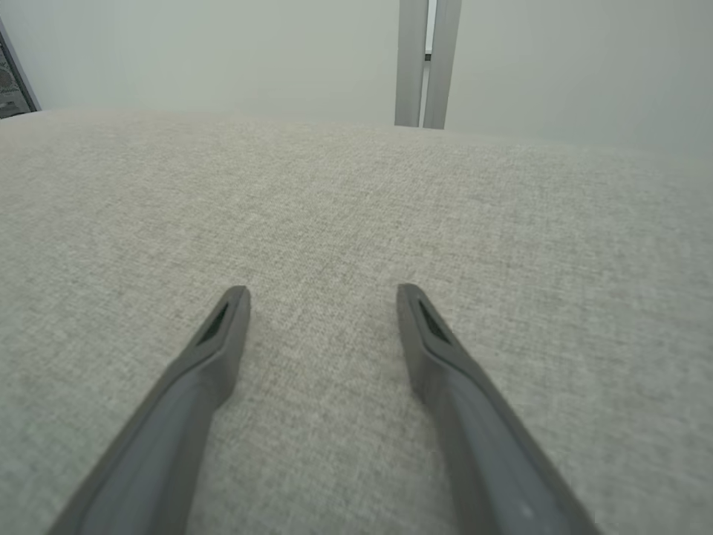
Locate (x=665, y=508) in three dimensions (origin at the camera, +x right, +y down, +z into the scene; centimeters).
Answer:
(6.0, 4.7, 7.5)

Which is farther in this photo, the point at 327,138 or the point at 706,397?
the point at 327,138

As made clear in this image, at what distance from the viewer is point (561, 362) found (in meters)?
0.100

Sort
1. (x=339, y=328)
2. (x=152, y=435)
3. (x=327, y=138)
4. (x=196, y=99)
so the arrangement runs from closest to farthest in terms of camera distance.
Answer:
(x=152, y=435) < (x=339, y=328) < (x=327, y=138) < (x=196, y=99)

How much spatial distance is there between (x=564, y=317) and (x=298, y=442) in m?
0.082

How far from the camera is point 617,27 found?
1.442ft

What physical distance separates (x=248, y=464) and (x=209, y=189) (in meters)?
0.138

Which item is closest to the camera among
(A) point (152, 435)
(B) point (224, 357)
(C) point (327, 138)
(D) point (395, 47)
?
(A) point (152, 435)

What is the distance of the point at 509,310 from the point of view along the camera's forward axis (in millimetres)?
113

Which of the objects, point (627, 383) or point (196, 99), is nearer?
point (627, 383)

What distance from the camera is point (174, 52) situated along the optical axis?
0.661 m

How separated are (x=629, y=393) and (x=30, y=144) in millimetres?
380

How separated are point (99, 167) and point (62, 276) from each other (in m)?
0.116

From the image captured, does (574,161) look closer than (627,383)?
No

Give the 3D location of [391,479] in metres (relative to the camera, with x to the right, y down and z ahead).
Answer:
(0.007, 0.044, 0.077)

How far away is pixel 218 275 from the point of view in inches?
4.81

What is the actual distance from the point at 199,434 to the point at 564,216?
0.150 meters

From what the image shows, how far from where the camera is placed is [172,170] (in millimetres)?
198

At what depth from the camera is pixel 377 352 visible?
0.101 m

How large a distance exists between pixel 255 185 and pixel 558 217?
0.434 ft

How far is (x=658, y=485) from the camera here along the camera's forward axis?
0.256 ft

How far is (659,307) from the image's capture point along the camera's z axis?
11.5 centimetres

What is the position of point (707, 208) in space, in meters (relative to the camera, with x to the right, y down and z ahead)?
(0.144, -0.024, 0.163)
